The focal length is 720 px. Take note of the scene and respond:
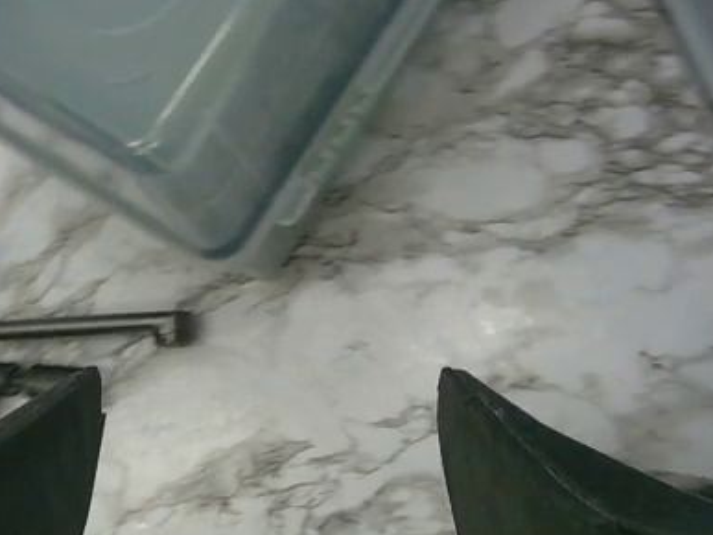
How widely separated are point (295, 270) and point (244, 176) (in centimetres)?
14.5

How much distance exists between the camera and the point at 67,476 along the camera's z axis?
12.2 centimetres

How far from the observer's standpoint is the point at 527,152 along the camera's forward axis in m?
0.474

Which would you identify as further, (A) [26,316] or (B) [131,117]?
(A) [26,316]

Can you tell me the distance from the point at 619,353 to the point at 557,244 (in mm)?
75

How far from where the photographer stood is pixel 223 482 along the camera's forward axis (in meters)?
0.447

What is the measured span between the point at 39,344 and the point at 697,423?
418 millimetres

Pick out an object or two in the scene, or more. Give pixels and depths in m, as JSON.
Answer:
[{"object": "box", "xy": [196, 13], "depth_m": 0.278}]

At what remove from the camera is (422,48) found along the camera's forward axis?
49.8 centimetres

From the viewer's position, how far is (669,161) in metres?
0.463

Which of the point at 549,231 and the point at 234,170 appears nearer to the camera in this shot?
the point at 234,170

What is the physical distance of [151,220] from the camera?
36.0 centimetres

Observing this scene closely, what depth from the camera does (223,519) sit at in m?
0.442

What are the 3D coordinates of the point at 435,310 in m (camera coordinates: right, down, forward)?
(0.049, 0.027, 0.457)

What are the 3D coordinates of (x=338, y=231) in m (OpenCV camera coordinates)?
(-0.013, -0.023, 0.476)

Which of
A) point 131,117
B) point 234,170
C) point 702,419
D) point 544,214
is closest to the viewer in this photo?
point 131,117

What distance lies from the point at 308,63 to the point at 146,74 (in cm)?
8.9

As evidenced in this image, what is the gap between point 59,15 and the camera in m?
0.286
